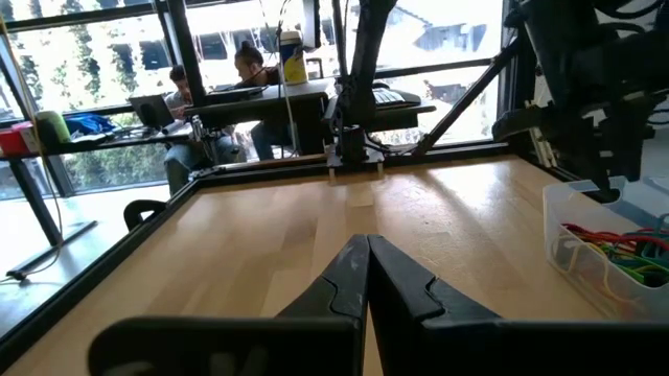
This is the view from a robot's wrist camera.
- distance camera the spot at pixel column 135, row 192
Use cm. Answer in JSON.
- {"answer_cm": 342.8}
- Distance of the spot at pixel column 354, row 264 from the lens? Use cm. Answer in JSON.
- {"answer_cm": 8.1}
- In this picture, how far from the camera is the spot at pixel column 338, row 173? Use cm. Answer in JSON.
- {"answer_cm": 75.5}
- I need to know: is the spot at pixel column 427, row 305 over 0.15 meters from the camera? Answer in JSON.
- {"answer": false}
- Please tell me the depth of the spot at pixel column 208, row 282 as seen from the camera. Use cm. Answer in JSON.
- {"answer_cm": 42.2}
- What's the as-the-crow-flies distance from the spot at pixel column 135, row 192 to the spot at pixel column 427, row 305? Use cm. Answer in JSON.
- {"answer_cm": 395.4}
